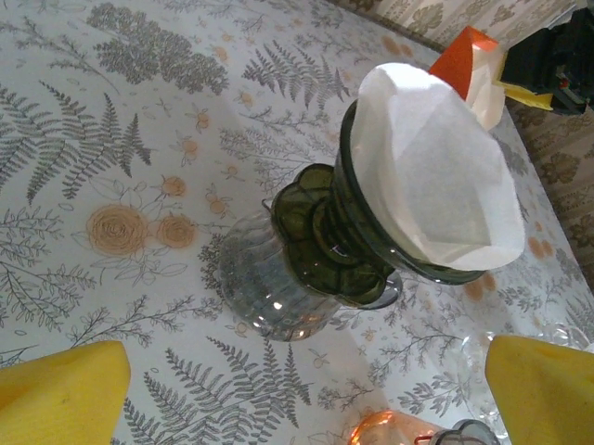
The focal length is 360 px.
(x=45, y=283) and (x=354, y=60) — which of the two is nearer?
(x=45, y=283)

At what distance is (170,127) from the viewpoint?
315 millimetres

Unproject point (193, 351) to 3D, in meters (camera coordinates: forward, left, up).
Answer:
(0.255, 0.075, -0.091)

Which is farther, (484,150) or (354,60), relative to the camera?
(354,60)

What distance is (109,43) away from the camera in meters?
0.32

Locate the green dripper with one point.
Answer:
(367, 256)

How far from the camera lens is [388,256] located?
16.2cm

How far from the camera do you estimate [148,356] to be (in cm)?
23.8

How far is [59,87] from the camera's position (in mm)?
277

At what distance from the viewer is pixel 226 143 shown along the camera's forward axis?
1.118 feet

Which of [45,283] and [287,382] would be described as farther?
[287,382]

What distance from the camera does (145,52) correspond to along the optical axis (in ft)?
1.09

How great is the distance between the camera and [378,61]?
0.55m

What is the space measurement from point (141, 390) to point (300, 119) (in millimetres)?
305

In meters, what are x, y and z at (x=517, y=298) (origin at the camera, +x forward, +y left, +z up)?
(0.500, -0.303, -0.106)

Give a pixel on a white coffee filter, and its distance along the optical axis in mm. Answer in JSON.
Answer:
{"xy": [432, 176], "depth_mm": 210}

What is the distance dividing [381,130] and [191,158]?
214mm

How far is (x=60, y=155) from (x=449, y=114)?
0.26 m

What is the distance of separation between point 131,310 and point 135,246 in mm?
46
